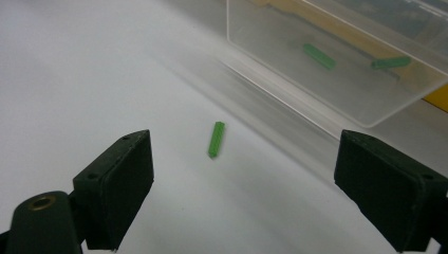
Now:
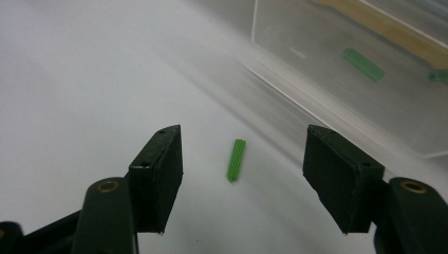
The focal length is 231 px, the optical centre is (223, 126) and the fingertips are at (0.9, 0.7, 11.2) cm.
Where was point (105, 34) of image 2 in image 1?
[100, 36]
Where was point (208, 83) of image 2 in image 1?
[192, 77]
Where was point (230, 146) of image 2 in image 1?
[211, 128]
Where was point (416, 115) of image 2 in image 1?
[362, 96]
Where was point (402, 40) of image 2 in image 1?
[348, 36]
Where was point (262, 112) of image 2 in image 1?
[239, 100]
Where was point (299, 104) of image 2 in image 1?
[271, 93]
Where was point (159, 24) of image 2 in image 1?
[149, 30]
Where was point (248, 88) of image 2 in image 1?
[227, 80]
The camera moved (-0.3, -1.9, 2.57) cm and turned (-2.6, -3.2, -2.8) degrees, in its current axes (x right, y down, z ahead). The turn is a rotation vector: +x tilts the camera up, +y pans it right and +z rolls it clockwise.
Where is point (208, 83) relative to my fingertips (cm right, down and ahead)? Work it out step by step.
In image 1: (192, 77)
Lens distortion: small
Corrected for the turn = (192, 77) rotated by (2.6, 3.2, 2.8) degrees = (207, 65)
Shift in y = 65 - 83 = -18 px
Pixels from centre = 65 - 126 = -61 px
Depth = (focal length * move down - pixels from centre * move ahead) / shift = (231 * (-1.9) - (-61) * 2.57) / (-18) = (-438.9 - (-156.77)) / (-18) = -282.13 / (-18) = 15.7 cm
Right of the camera = (x - centre x) * depth / focal length = (208 - 223) * 15.7 / 231 = -1.0 cm
Down from the camera = (y - centre y) * depth / focal length = (83 - 126) * 15.7 / 231 = -2.9 cm
Offset = (right, down, depth) - fingertips = (-1.0, -2.9, 15.7) - (0.9, 0.7, 11.2) = (-1.9, -3.6, 4.5) cm
Between the fingers? no
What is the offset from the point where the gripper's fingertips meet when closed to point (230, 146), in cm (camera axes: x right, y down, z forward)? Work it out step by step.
In image 1: (211, 128)
Lens distortion: small
Corrected for the turn = (211, 128) rotated by (2.6, 3.2, 2.8) degrees = (224, 117)
Shift in y = 117 - 146 = -29 px
Pixels from centre = 117 - 126 = -9 px
Depth = (focal length * move down - pixels from centre * move ahead) / shift = (231 * (-1.9) - (-9) * 2.57) / (-29) = (-438.9 - (-23.13)) / (-29) = -415.77 / (-29) = 14.3 cm
Right of the camera = (x - centre x) * depth / focal length = (230 - 223) * 14.3 / 231 = 0.4 cm
Down from the camera = (y - centre y) * depth / focal length = (146 - 126) * 14.3 / 231 = 1.2 cm
Offset = (right, down, depth) - fingertips = (0.4, 1.2, 14.3) - (0.9, 0.7, 11.2) = (-0.5, 0.5, 3.1) cm
Between the fingers? no
